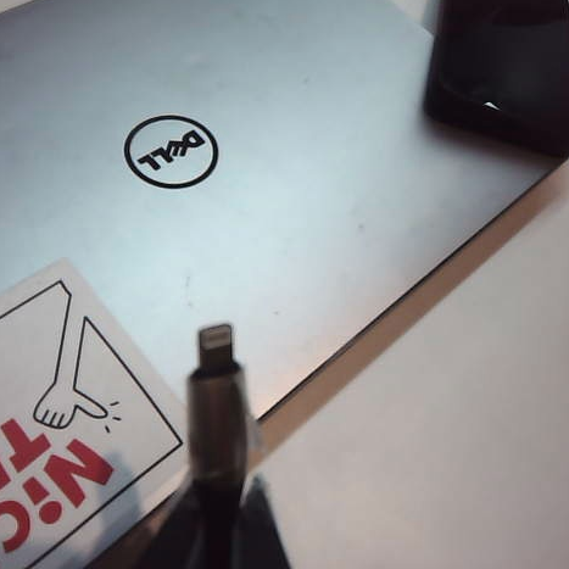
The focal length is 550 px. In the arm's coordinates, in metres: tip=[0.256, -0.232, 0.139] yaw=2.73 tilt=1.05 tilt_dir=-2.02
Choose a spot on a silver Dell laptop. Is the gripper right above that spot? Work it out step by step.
Silver Dell laptop: at (223, 148)
Going straight down, the gripper lands at: (222, 551)
Gap right in the picture ≈ -0.011 m
Gap up in the picture ≈ 0.161 m
Picture right, in the arm's axes = (cos(yaw), sin(yaw)) = (cos(2.73), sin(2.73)) = (-0.916, 0.400)
Picture up, in the arm's axes = (-sin(yaw), cos(yaw)) = (-0.400, -0.916)
Move = gap right × picture right + gap up × picture up = -0.011 × (-0.916, 0.400) + 0.161 × (-0.400, -0.916) = (-0.054, -0.152) m
Target = tip + move = (0.256, -0.232) + (-0.054, -0.152) = (0.202, -0.384) m
Distance to move = √((-0.054)² + (-0.152)²) = 0.161 m
Lined up (within 0.02 m)? 0.161 ≥ 0.02, so no
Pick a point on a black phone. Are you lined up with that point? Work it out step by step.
Black phone: at (505, 82)
Going straight down, the gripper lands at: (222, 551)
Gap right in the picture ≈ 0.127 m
Gap up in the picture ≈ 0.215 m
Picture right, in the arm's axes = (cos(yaw), sin(yaw)) = (cos(2.73), sin(2.73)) = (-0.916, 0.400)
Picture up, in the arm's axes = (-sin(yaw), cos(yaw)) = (-0.400, -0.916)
Move = gap right × picture right + gap up × picture up = 0.127 × (-0.916, 0.400) + 0.215 × (-0.400, -0.916) = (-0.202, -0.146) m
Target = tip + move = (0.256, -0.232) + (-0.202, -0.146) = (0.054, -0.378) m
Distance to move = √((-0.202)² + (-0.146)²) = 0.249 m
Lined up (within 0.02 m)? 0.249 ≥ 0.02, so no
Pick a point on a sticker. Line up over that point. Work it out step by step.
Sticker: at (31, 429)
Going straight down, the gripper lands at: (222, 551)
Gap right in the picture ≈ -0.065 m
Gap up in the picture ≈ 0.034 m
Picture right, in the arm's axes = (cos(yaw), sin(yaw)) = (cos(2.73), sin(2.73)) = (-0.916, 0.400)
Picture up, in the arm's axes = (-sin(yaw), cos(yaw)) = (-0.400, -0.916)
Move = gap right × picture right + gap up × picture up = -0.065 × (-0.916, 0.400) + 0.034 × (-0.400, -0.916) = (0.046, -0.057) m
Target = tip + move = (0.256, -0.232) + (0.046, -0.057) = (0.302, -0.289) m
Distance to move = √(0.046² + (-0.057)²) = 0.073 m
Lined up to begin with (within 0.02 m)? 0.073 ≥ 0.02, so no
